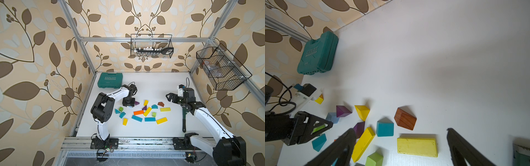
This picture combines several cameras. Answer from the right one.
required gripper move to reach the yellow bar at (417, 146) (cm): 3.8 to the right; 12.2 down; 6.0 forward
